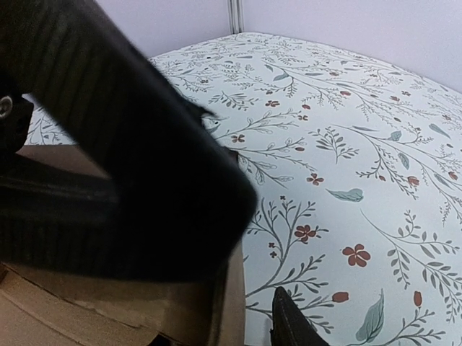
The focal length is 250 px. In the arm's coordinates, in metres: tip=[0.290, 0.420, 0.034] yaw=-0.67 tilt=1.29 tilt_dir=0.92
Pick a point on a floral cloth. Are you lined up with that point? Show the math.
Floral cloth: pixel (345, 138)
Spot straight below the gripper: (239, 315)
Gap right in the image ≈ 0.106 m
Gap up in the image ≈ 0.145 m
Image right, in the arm's axes = (cos(yaw), sin(yaw)) = (cos(-0.67), sin(-0.67)) = (0.784, -0.621)
Image up, in the arm's axes = (-sin(yaw), cos(yaw)) = (0.621, 0.784)
Move = gap right × image right + gap up × image up = 0.106 × (0.784, -0.621) + 0.145 × (0.621, 0.784) = (0.173, 0.048) m
Goal = tip + move = (0.290, 0.420) + (0.173, 0.048) = (0.463, 0.468) m
Length of the move = √(0.173² + 0.048²) = 0.180 m
Lined up (within 0.02 m)? 0.180 ≥ 0.02, so no
